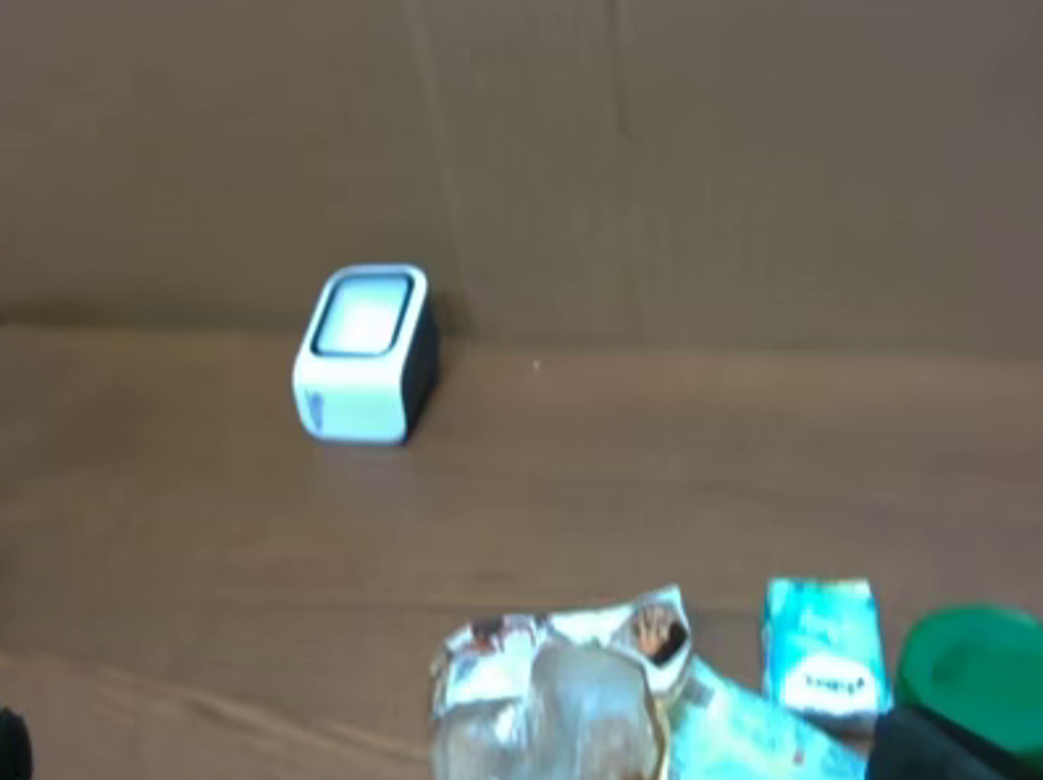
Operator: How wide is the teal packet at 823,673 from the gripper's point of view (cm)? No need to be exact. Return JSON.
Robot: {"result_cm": 5}
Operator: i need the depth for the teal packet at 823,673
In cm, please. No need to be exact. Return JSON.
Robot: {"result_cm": 40}
